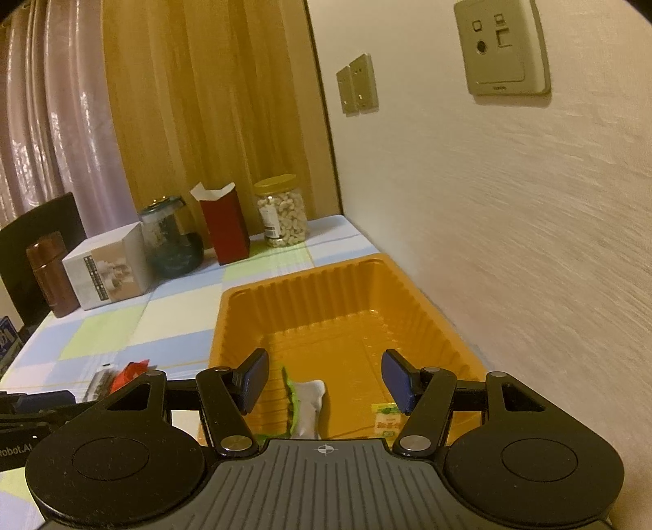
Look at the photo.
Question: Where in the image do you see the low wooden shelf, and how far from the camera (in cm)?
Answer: can't see any low wooden shelf

Question: Where in the image do you see a yellow candy, and how far from the camera (in cm)?
Answer: x=385, y=420, 24 centimetres

Question: Give the pixel coordinates of a snack bar.
Answer: x=307, y=403

